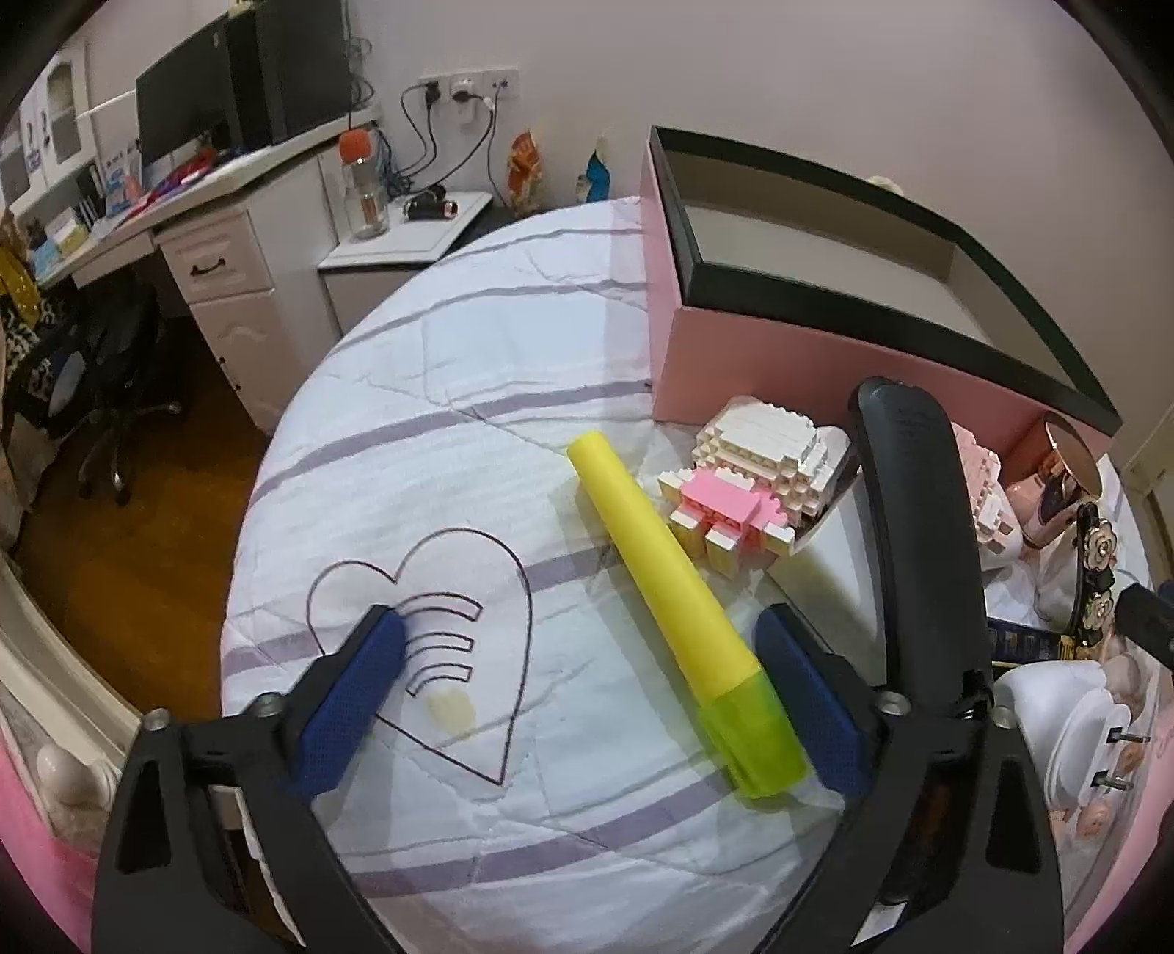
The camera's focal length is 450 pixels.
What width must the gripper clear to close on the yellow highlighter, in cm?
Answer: 1.4
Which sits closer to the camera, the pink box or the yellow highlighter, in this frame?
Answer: yellow highlighter
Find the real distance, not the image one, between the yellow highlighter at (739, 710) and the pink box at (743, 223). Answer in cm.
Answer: 30.3
